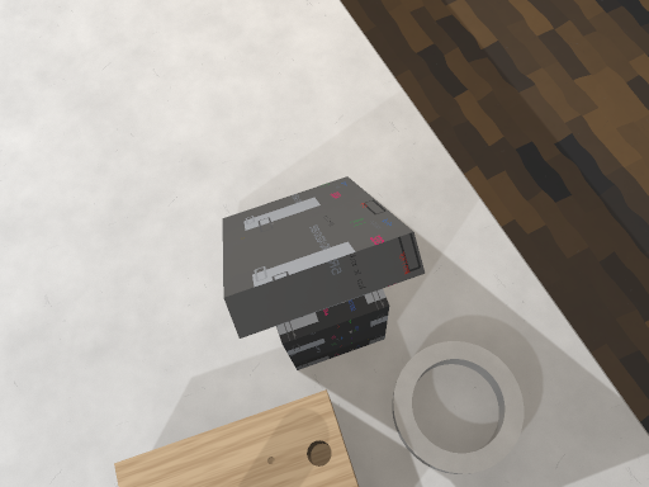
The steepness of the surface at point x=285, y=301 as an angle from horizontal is 39 degrees.
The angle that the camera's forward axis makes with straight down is 22 degrees.
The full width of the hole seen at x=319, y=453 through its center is 1.8 cm.
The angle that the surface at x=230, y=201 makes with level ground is 0 degrees.
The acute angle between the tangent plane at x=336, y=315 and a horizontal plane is 1 degree.
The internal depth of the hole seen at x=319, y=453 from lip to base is 3.6 cm.
